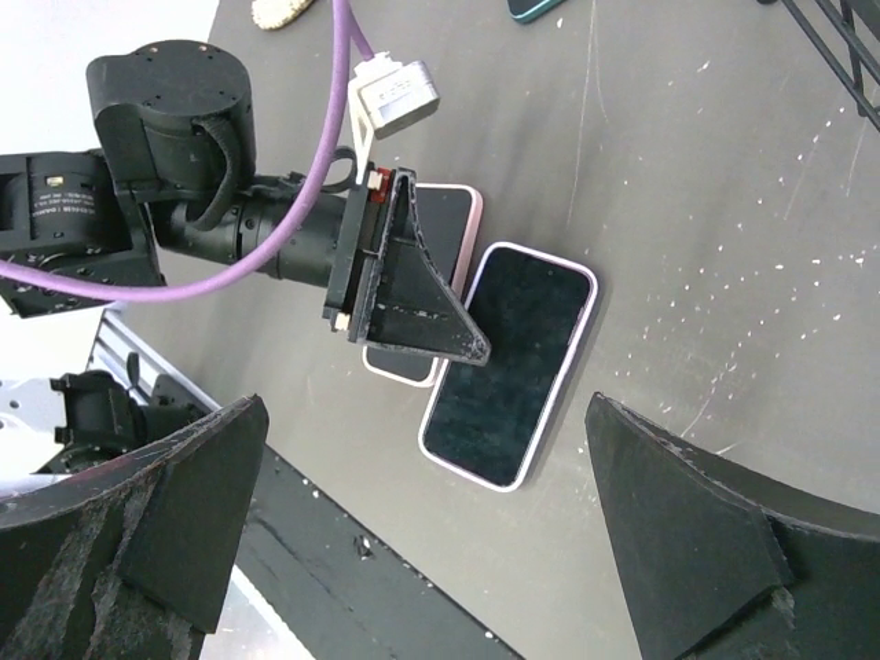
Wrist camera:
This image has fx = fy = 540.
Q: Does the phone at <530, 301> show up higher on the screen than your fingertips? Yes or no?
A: yes
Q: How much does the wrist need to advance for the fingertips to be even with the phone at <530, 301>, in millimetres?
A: 161 mm
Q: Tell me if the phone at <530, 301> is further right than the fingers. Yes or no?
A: yes
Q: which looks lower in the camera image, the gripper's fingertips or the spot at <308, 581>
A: the spot at <308, 581>
